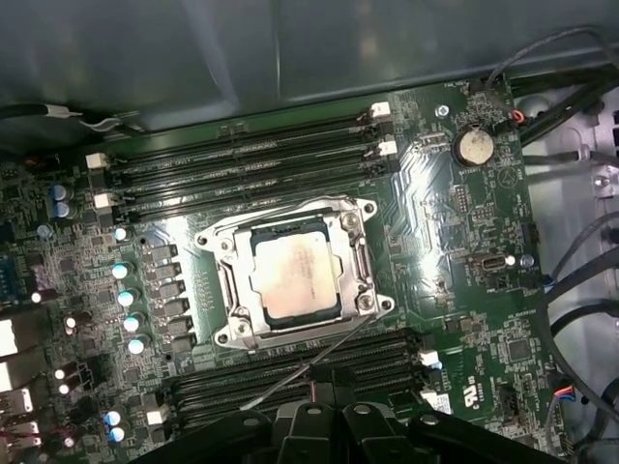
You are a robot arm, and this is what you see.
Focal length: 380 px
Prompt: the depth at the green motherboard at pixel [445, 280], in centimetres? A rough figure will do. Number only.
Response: 22

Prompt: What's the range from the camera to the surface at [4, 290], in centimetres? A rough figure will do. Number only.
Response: 20

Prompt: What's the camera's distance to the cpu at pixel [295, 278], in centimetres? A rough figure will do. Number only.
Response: 21

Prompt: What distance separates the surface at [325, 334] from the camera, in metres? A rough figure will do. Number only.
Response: 0.22

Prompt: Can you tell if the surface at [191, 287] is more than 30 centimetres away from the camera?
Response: no

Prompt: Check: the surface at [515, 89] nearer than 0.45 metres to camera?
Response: yes

